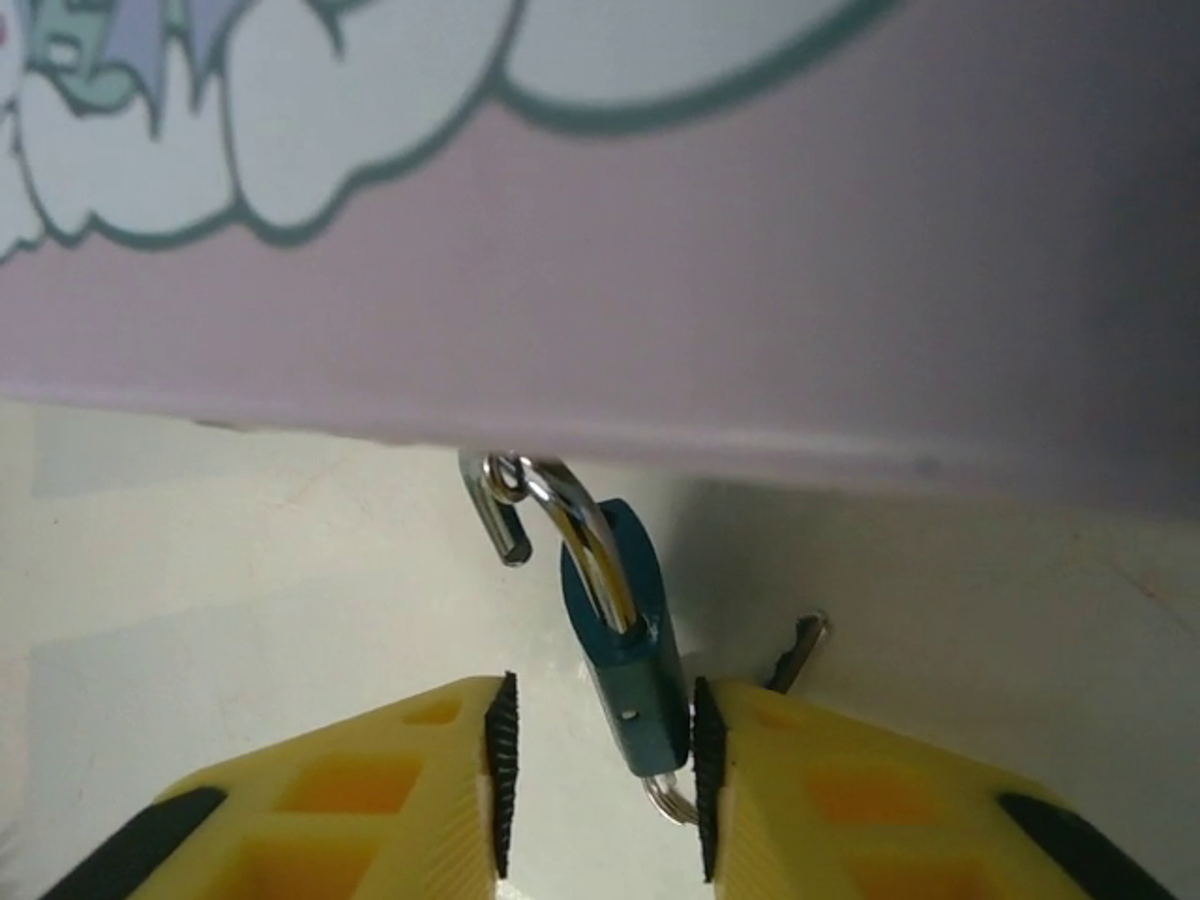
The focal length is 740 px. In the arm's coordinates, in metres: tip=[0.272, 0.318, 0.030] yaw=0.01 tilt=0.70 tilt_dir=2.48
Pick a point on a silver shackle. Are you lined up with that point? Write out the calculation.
Silver shackle: at (585, 535)
Spot straight below the gripper: (606, 713)
Gap right in the picture ≈ 0.006 m (as if seen from straight overhead; perspective puts the point's pixel left of the landing spot)
Gap up in the picture ≈ 0.025 m
Picture right, in the arm's axes = (cos(yaw), sin(yaw)) = (cos(0.01), sin(0.01)) = (1.000, 0.010)
Picture up, in the arm's axes = (-sin(yaw), cos(yaw)) = (-0.010, 1.000)
Move = gap right × picture right + gap up × picture up = 0.006 × (1.000, 0.010) + 0.025 × (-0.010, 1.000) = (0.006, 0.025) m
New position = tip + move = (0.272, 0.318) + (0.006, 0.025) = (0.278, 0.343) m
Distance to move = √(0.006² + 0.025²) = 0.026 m
Lined up (within 0.02 m)? 0.026 ≥ 0.02, so no
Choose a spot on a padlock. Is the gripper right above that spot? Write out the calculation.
Padlock: at (629, 657)
Spot straight below the gripper: (606, 713)
Gap right in the picture ≈ 0.008 m
Gap up in the picture ≈ 0.011 m
Picture right, in the arm's axes = (cos(yaw), sin(yaw)) = (cos(0.01), sin(0.01)) = (1.000, 0.010)
Picture up, in the arm's axes = (-sin(yaw), cos(yaw)) = (-0.010, 1.000)
Move = gap right × picture right + gap up × picture up = 0.008 × (1.000, 0.010) + 0.011 × (-0.010, 1.000) = (0.008, 0.011) m
New position = tip + move = (0.272, 0.318) + (0.008, 0.011) = (0.280, 0.329) m
Distance to move = √(0.008² + 0.011²) = 0.014 m
Lined up (within 0.02 m)? 0.014 < 0.02, so yes
